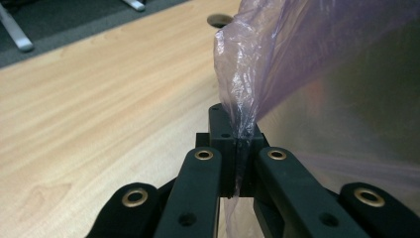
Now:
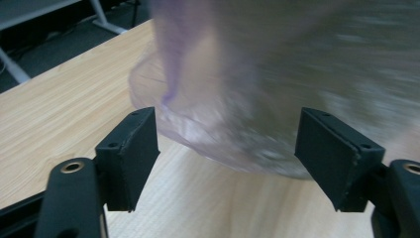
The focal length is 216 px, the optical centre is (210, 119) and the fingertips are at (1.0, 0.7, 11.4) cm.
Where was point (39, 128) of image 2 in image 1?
[28, 136]
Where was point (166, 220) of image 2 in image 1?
out of view
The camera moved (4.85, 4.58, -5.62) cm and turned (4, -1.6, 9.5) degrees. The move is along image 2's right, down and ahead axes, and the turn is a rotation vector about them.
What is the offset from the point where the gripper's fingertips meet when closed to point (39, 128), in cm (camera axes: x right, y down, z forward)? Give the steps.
In image 1: (28, 136)
Lens distortion: small
With the camera's turn undone = (28, 136) rotated by (-4, 1.6, -9.5) degrees = (42, 180)
Shift in y = 180 - 128 = 52 px
Pixels from centre = 180 - 119 = 61 px
Depth = (focal length · move down - pixels from centre · move ahead) / shift = (216 · 4.58 - 61 · (-5.62)) / 52 = (989.28 - (-342.82)) / 52 = 1332.1 / 52 = 25.6 cm
Right of the camera ≈ -20.5 cm
Down from the camera ≈ 1.1 cm
Offset = (right, down, depth) - fingertips = (-20.5, 1.1, 25.6) - (1.0, 0.7, 11.4) = (-21.5, 0.4, 14.2) cm
Is that point where the fingertips would close? no
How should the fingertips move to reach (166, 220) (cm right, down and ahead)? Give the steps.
In image 1: out of view, so can't triangulate
Estimated depth ≈ 18.2 cm
Right of the camera = (x - centre x) · depth / focal length = (166 - 210) · 18.2 / 216 = -3.7 cm
Down from the camera = (y - centre y) · depth / focal length = (220 - 119) · 18.2 / 216 = 8.5 cm
Offset = (right, down, depth) - fingertips = (-3.7, 8.5, 18.2) - (1.0, 0.7, 11.4) = (-4.7, 7.8, 6.8) cm
Is that point where the fingertips would close? no
